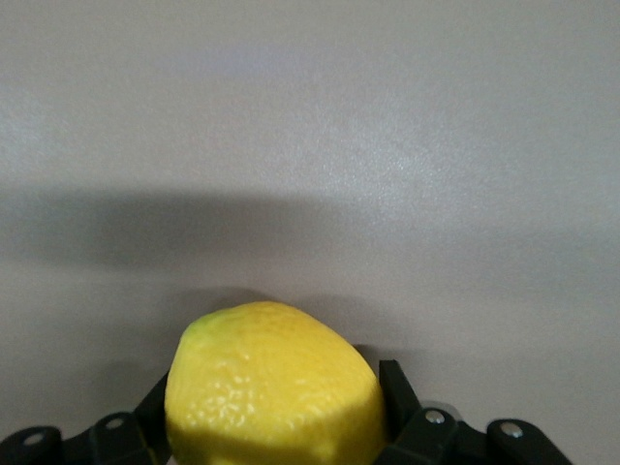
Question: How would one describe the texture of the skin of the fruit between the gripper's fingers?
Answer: Dimpled and slightly glossy

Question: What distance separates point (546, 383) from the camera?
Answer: Approximately 17.1 cm.

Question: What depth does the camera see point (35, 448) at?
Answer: Approximately 9.5 cm.

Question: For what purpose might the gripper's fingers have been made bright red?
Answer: The gripper's fingers are black, not bright red.

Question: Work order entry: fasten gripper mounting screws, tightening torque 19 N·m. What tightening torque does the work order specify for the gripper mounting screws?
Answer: The work order specifies a tightening torque of 19 N·m.

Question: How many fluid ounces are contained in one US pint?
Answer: 16 US fluid ounces

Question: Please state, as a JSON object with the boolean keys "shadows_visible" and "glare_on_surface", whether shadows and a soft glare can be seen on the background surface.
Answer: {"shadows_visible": true, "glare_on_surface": true}

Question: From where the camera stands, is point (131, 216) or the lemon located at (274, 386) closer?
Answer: That's the lemon located at (274, 386).

